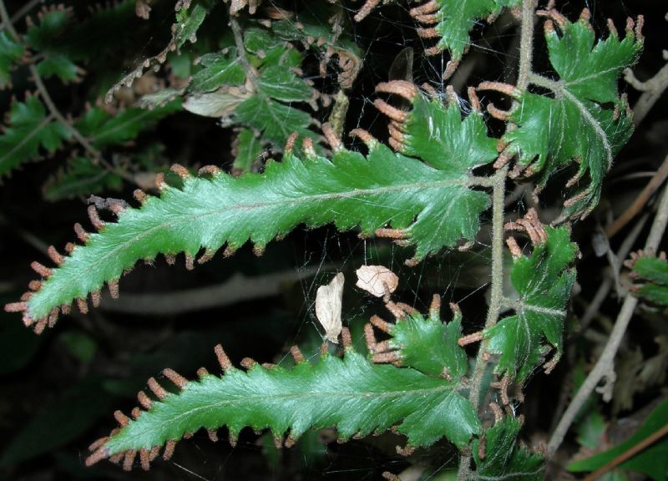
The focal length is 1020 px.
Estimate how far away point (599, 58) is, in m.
0.126
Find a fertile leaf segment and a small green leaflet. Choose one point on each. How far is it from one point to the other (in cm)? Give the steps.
Fertile leaf segment: pixel (273, 213), depth ≈ 12.5 cm
Small green leaflet: pixel (310, 405), depth ≈ 12.7 cm
Offset in the image plane ≈ 2.4 cm
Depth offset = 12.7 − 12.5 = 0.2 cm
Straight-line distance = √(offset in the image plane² + depth offset²) = √(2.4² + 0.2²) = 2.4 cm
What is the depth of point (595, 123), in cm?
12.8
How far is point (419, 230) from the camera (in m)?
0.126
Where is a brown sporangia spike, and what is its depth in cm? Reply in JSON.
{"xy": [398, 88], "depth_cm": 11.9}
